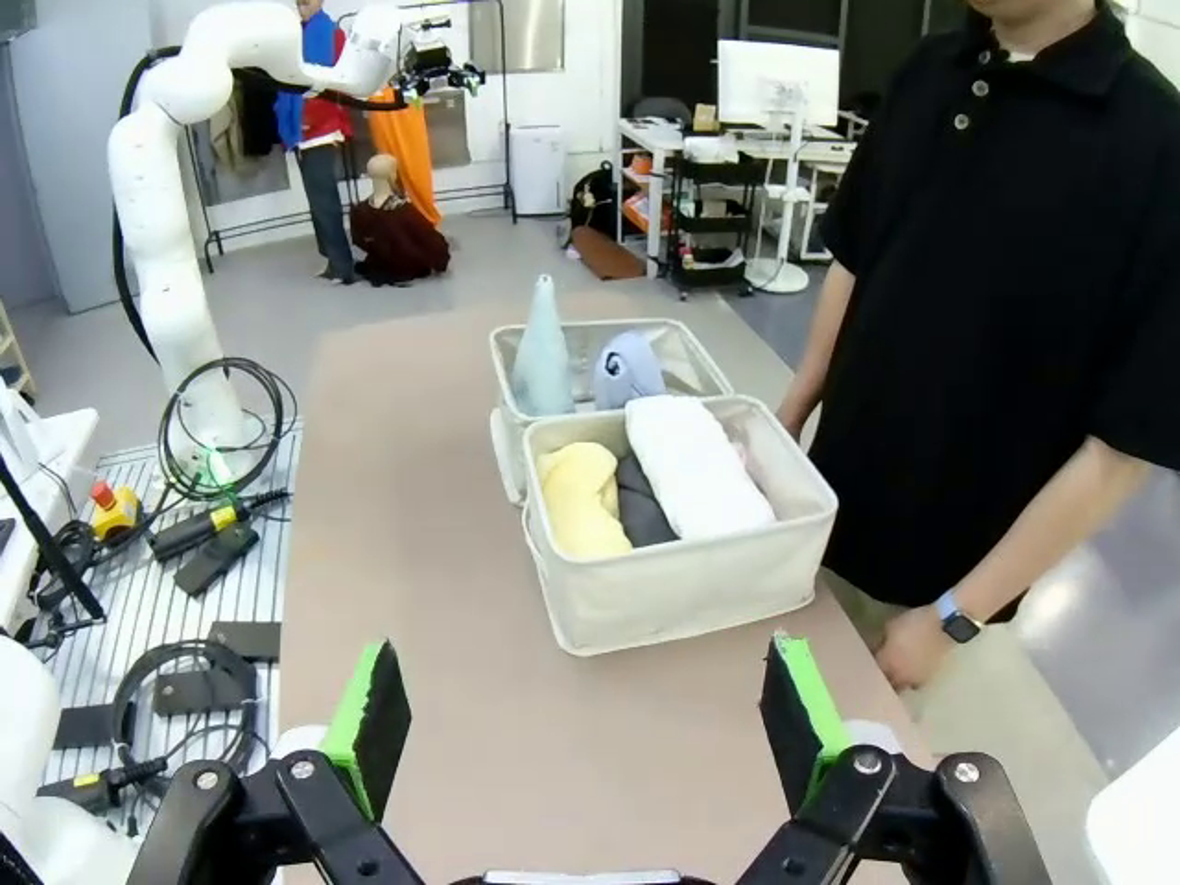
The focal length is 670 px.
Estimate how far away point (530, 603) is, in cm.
69.8
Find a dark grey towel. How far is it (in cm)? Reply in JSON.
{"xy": [640, 515], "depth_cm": 70.0}
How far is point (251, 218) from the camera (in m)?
3.974
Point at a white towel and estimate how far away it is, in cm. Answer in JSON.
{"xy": [707, 493], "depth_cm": 63.6}
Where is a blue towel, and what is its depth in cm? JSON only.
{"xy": [318, 28], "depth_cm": 284.4}
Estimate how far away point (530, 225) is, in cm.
417.6
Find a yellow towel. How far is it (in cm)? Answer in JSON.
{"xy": [579, 489], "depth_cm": 70.8}
